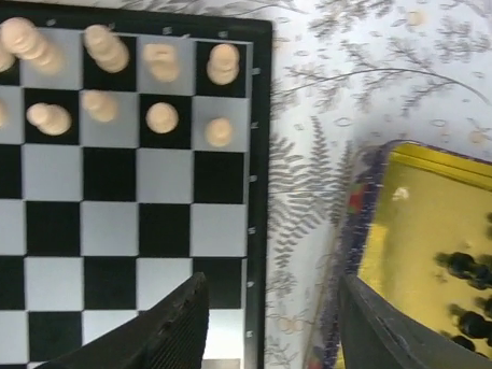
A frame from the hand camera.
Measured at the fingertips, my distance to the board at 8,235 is 8 inches.
